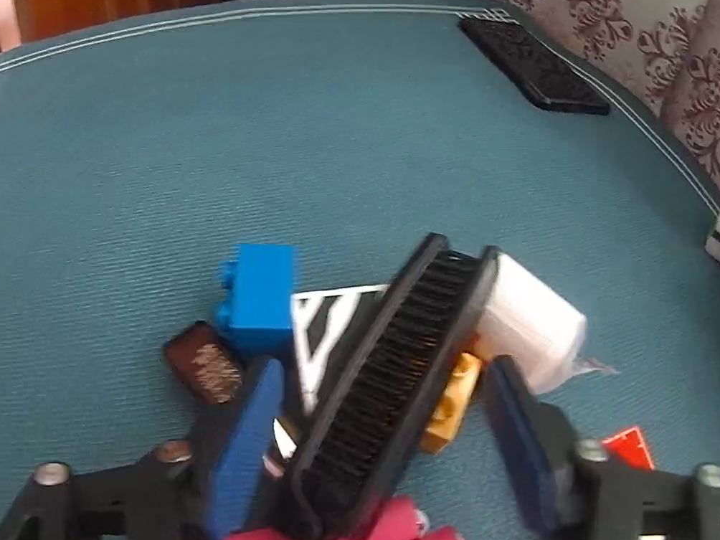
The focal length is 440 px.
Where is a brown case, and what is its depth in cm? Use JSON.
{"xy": [204, 361], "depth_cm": 12.5}
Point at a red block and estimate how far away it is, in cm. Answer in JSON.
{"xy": [631, 447], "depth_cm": 12.3}
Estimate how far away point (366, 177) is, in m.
0.22
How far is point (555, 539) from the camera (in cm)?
6.2
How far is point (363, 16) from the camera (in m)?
0.37
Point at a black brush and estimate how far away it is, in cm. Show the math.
Location: (391, 394)
Opposite edges: (343, 367), (431, 413)
Apparent span = √((431 − 343)² + (413 − 367)²) = 99 px
Actual span ≈ 2.6 cm
Depth = focal length × actual span ÷ apparent span = 440 × 2.6 ÷ 99 = 11.6 cm
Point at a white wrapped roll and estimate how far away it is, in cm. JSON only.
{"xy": [531, 325], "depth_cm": 13.1}
